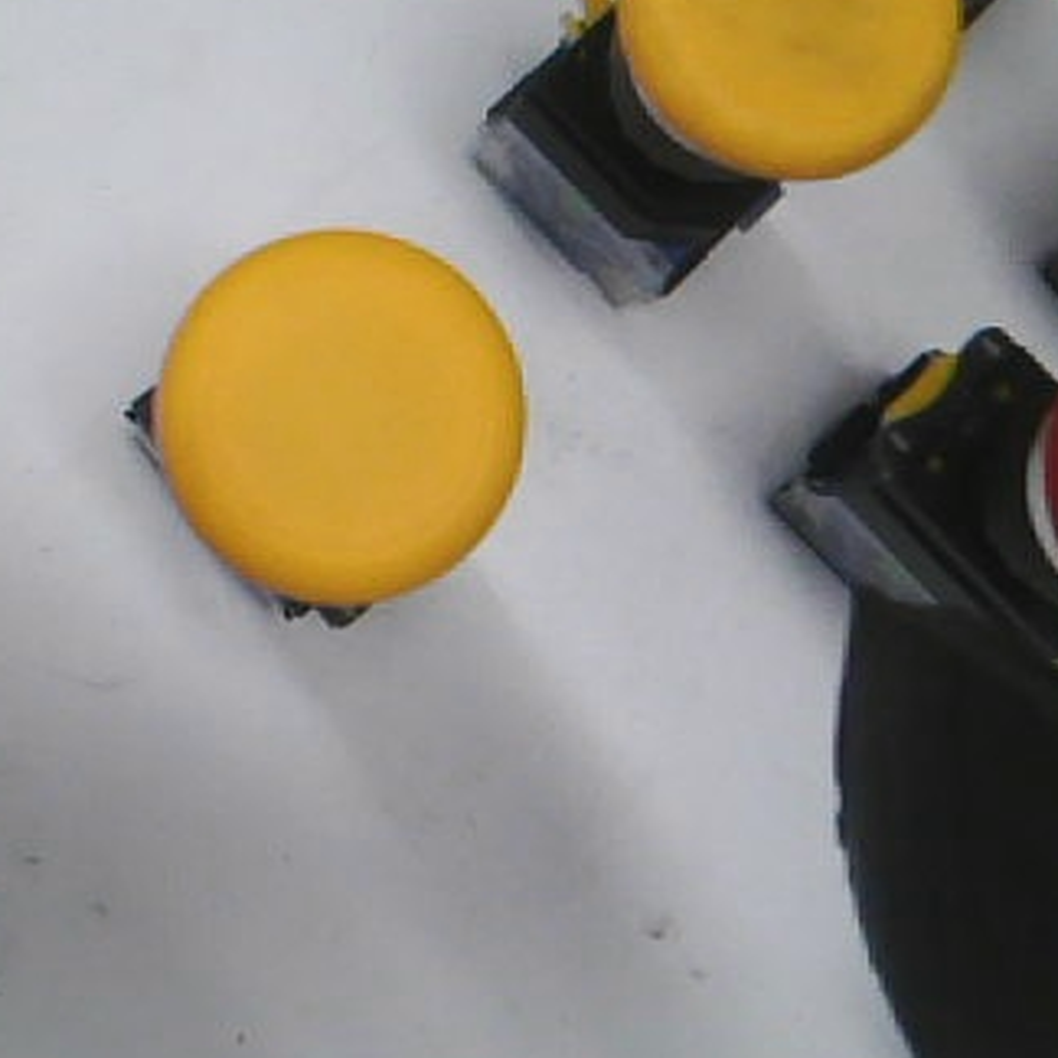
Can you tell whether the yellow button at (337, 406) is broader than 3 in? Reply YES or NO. NO
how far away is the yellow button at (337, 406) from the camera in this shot Approx. 6.3 in
